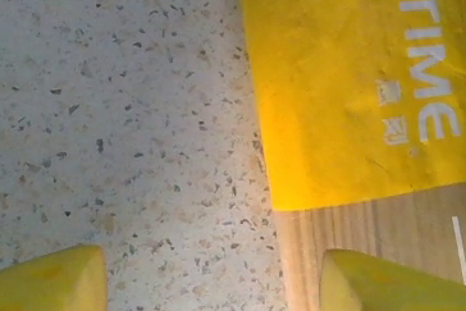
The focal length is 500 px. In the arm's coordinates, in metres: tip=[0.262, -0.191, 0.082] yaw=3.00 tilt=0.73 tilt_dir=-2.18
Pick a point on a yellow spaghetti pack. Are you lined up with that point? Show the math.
Yellow spaghetti pack: at (407, 51)
Going straight down, the gripper lands at: (128, 234)
Gap right in the image ~ 0.086 m
Gap up in the image ~ 0.060 m
Image right, in the arm's axes = (cos(yaw), sin(yaw)) = (cos(3.00), sin(3.00)) = (-0.990, 0.141)
Image up, in the arm's axes = (-sin(yaw), cos(yaw)) = (-0.141, -0.990)
Move = gap right * image right + gap up * image up = 0.086 * (-0.990, 0.141) + 0.060 * (-0.141, -0.990) = (-0.094, -0.047) m
Target = tip + move = (0.262, -0.191) + (-0.094, -0.047) = (0.168, -0.238) m
Length of the move = sqrt((-0.094)**2 + (-0.047)**2) = 0.105 m
Lined up (within 0.02 m)? 0.105 >= 0.02, so no
